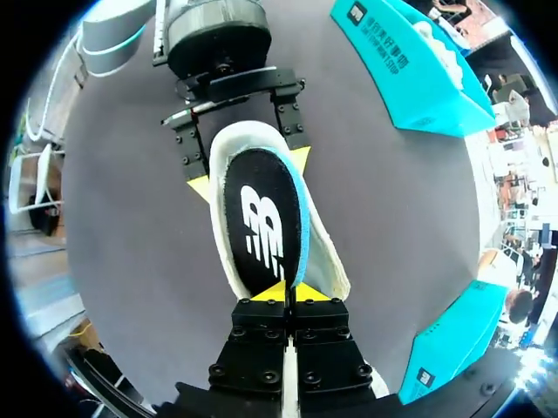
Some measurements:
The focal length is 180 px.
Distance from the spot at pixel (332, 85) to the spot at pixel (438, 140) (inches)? 10.1 inches or so.
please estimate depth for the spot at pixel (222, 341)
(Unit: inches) About 7.6 inches from the camera.
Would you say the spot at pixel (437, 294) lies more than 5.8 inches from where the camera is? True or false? True.
